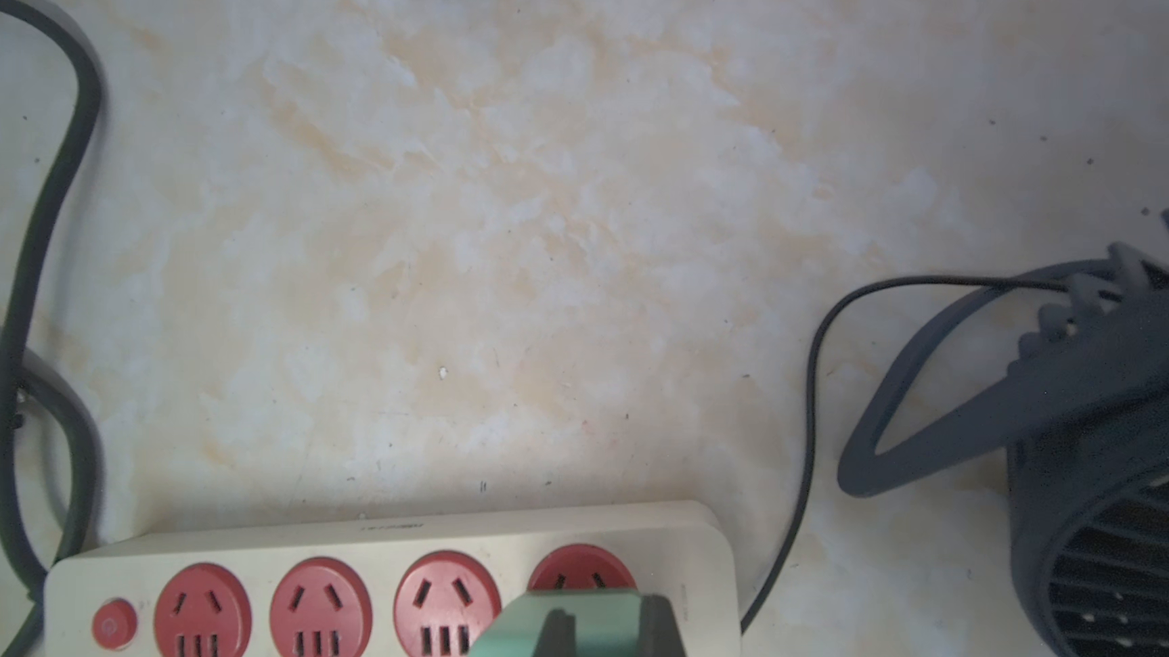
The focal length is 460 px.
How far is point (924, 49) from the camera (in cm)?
15.2
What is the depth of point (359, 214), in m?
0.177
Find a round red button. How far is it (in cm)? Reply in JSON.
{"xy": [114, 624], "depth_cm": 15.1}
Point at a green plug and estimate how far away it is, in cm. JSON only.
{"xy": [497, 656], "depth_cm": 8.9}
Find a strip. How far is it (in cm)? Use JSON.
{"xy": [385, 538], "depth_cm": 14.6}
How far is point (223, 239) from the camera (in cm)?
18.5
